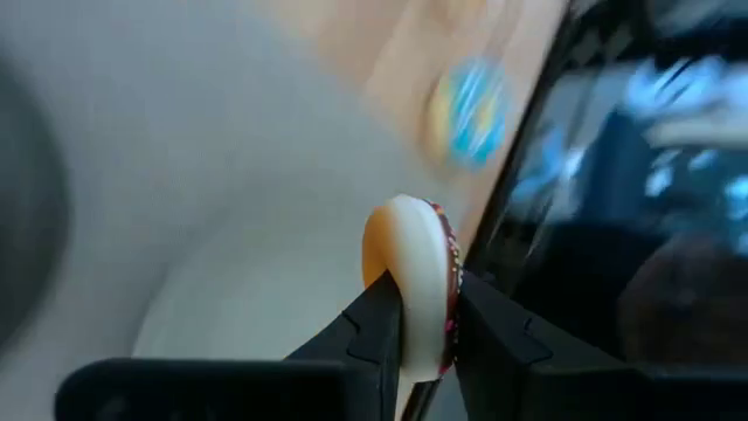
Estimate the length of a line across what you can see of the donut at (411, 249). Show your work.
Physical size ≈ 4.4 cm
Edge pixels: (411, 197), (411, 379)
Size in pixels = 379 - 197 = 182 px
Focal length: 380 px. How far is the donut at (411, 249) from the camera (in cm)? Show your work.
Depth = focal length · physical size / size in pixels = 380 · 4.4 / 182 = 9.2 cm
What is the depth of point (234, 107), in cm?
20.8
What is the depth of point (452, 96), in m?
0.290
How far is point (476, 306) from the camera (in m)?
0.075
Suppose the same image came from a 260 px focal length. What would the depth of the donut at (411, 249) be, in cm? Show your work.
Depth = focal length · physical size / size in pixels = 260 · 4.4 / 182 = 6.3 cm
